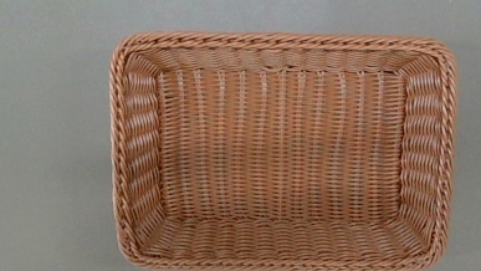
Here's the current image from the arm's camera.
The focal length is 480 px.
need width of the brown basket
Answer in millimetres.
239
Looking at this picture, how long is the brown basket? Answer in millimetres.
342
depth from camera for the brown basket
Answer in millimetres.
543
